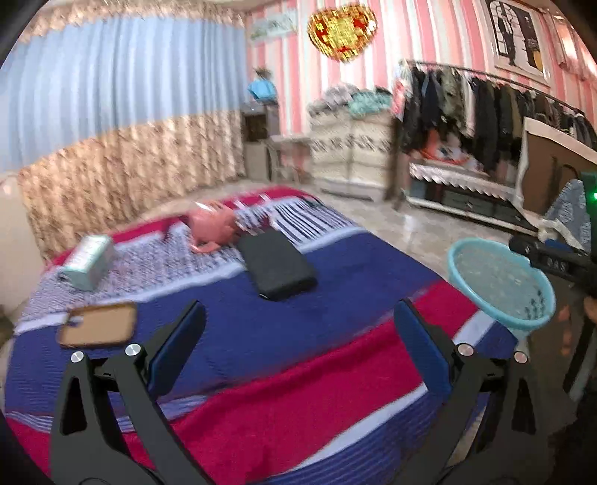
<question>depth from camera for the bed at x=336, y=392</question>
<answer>0.5 feet</answer>
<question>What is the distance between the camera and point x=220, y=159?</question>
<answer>8.8 feet</answer>
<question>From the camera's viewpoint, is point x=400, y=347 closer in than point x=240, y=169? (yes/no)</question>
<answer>yes</answer>
